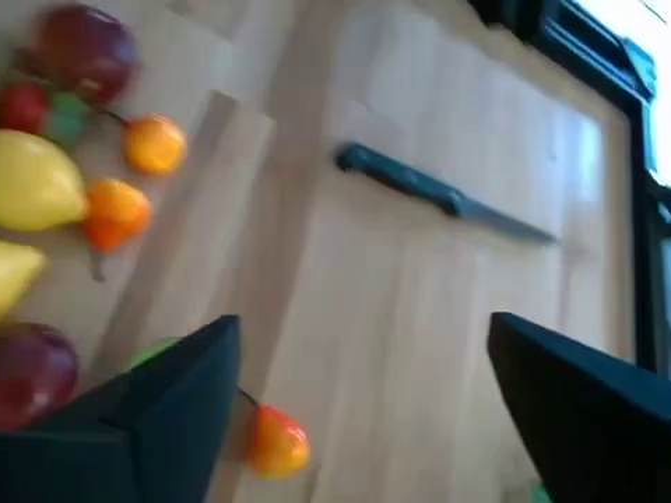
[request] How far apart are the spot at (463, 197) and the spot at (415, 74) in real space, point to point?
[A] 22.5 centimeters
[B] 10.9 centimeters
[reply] B
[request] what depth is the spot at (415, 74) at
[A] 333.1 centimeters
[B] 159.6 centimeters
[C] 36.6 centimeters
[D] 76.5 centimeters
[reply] C
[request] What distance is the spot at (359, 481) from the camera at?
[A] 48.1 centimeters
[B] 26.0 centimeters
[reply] B
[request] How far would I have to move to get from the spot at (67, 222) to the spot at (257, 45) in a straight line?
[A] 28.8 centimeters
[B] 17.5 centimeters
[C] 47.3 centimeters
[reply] B
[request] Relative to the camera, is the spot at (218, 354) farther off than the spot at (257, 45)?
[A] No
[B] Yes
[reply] A
